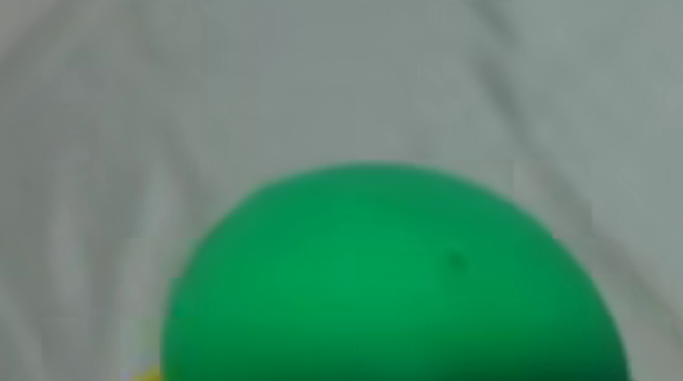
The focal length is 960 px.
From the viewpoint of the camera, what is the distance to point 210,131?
1.541 feet

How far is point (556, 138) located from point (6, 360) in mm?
319

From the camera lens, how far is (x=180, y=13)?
49.0 cm

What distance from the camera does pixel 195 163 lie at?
18.52 inches

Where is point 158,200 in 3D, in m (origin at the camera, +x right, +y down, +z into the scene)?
(-0.092, 0.005, 0.476)

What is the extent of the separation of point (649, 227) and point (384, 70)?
0.464 ft

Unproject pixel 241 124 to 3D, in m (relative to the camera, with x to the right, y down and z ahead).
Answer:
(-0.049, -0.032, 0.463)

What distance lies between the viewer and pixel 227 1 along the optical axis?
479mm

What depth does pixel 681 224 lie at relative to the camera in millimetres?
373

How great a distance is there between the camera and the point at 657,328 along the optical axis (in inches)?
14.58

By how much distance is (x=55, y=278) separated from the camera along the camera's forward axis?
19.48 inches

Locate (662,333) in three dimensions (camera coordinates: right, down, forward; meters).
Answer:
(0.130, 0.059, 0.370)

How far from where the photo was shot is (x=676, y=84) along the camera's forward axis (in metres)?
0.383

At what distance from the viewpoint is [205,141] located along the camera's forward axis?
1.545 ft

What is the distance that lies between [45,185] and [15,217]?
0.089 feet
